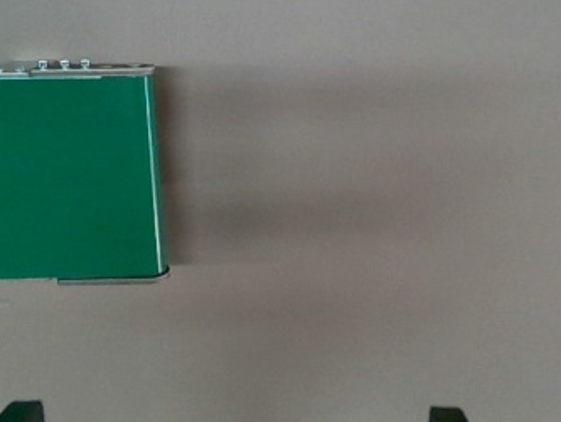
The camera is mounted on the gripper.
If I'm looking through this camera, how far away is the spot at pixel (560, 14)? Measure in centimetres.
approx. 49.4 centimetres
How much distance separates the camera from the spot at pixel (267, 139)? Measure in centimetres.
approx. 52.7 centimetres
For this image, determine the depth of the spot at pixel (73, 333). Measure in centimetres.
approx. 58.9 centimetres
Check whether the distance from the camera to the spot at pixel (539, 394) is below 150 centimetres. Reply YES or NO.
YES
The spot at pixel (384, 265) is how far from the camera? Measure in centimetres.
approx. 57.0 centimetres
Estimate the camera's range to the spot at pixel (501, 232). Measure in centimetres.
approx. 55.9 centimetres
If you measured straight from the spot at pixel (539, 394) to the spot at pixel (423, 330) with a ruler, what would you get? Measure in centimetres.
approx. 13.7 centimetres
